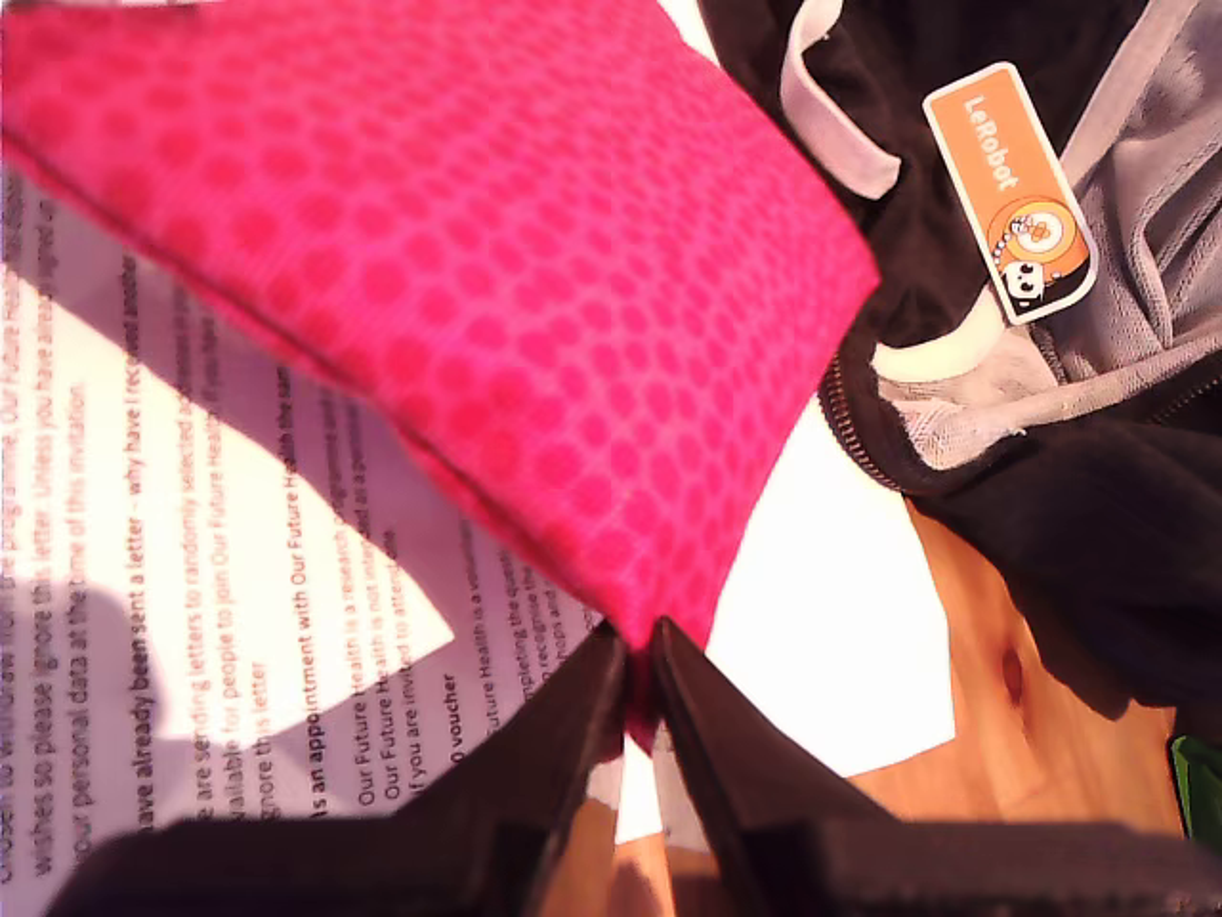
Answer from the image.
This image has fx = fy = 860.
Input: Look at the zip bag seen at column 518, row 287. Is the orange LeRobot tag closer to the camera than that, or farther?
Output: farther
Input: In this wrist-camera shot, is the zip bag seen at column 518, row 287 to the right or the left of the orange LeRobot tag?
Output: left
